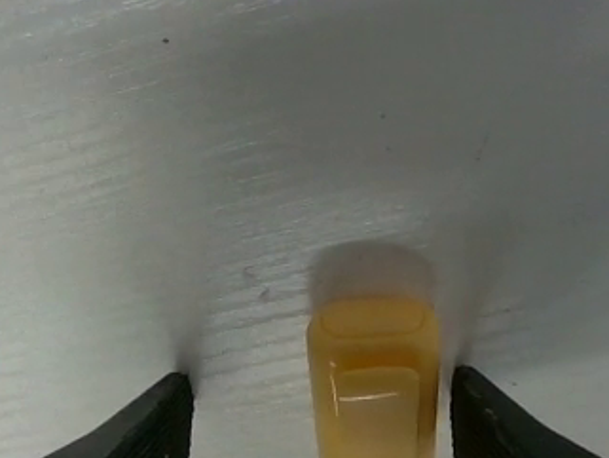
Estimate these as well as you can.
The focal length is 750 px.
Input: Pixel (203, 324) — depth?
Output: 144 mm
Input: Does pixel (433, 59) appear closer to the camera than pixel (215, 413) in this picture?
Output: yes
Input: Tell me the distance between pixel (203, 324) and pixel (8, 280).
Output: 37 mm
Input: Estimate the real-world distance between pixel (433, 59) and pixel (222, 179).
Output: 39 mm
Input: Pixel (374, 171) is how far from the camera?
Output: 125 mm
Input: What depth would a depth sensor at the camera report for pixel (222, 179)?
Output: 127 mm
